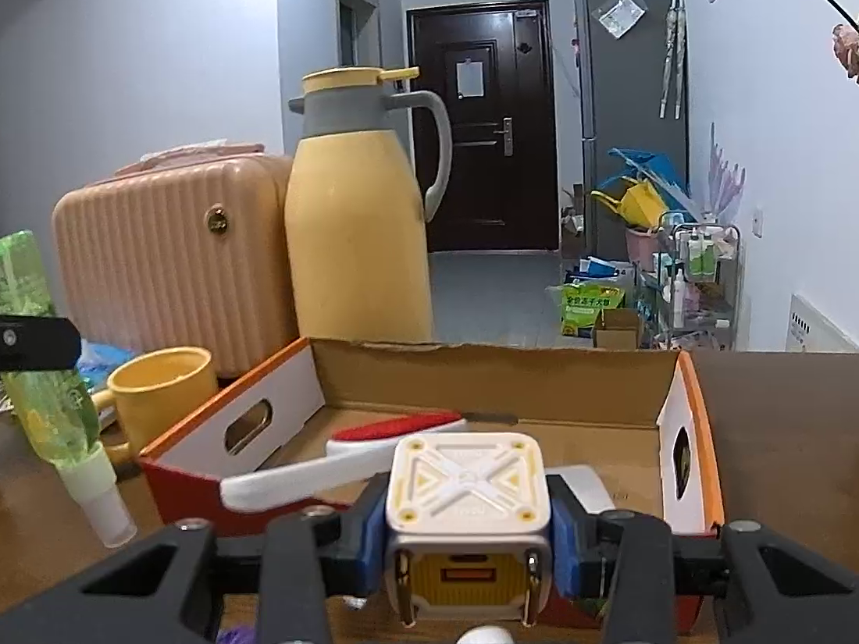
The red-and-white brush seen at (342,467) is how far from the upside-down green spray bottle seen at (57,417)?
0.15m
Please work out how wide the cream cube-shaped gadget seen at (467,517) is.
0.03m
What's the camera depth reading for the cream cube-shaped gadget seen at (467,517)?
0.11m
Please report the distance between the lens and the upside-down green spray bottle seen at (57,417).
0.17m
